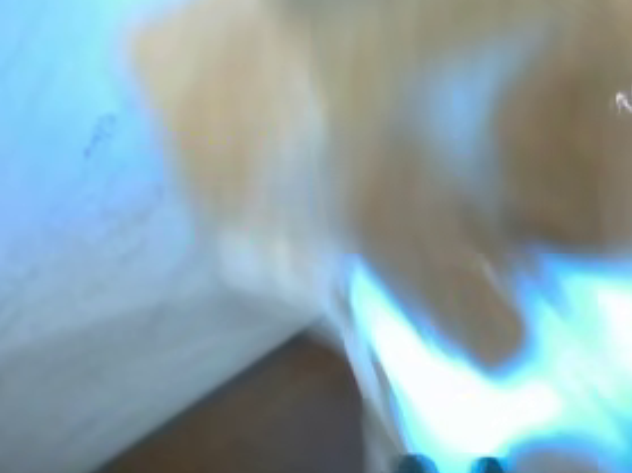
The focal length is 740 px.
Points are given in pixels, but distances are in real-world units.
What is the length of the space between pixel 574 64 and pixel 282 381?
263 mm

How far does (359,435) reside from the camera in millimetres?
348

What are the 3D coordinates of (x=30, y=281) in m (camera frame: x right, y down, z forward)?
(-0.119, 0.019, 0.340)

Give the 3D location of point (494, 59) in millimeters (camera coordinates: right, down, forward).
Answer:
(53, -52, 212)

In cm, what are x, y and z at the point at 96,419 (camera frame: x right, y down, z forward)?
(-14.1, 12.1, 51.9)

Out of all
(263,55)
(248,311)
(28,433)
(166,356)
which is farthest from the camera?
(28,433)

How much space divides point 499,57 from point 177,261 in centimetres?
18.0

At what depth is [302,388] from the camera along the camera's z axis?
0.395 meters

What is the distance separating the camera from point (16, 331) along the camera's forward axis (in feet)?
1.257

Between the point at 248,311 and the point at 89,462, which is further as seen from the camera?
the point at 89,462

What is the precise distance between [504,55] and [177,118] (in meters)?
0.107

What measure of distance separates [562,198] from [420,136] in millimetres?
48

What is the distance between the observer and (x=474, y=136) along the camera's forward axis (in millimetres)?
221

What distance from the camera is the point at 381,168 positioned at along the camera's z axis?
23.5 cm

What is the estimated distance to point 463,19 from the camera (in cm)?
20.9

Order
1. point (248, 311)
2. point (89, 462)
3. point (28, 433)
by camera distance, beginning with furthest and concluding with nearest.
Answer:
point (89, 462) > point (28, 433) > point (248, 311)

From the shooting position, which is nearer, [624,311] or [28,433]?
[624,311]

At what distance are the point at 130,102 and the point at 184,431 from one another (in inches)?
12.23

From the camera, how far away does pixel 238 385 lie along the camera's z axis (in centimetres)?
45.3

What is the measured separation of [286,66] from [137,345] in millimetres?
234

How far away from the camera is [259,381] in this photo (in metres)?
0.435

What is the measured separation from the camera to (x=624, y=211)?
0.203m

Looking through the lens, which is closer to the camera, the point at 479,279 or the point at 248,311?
the point at 479,279
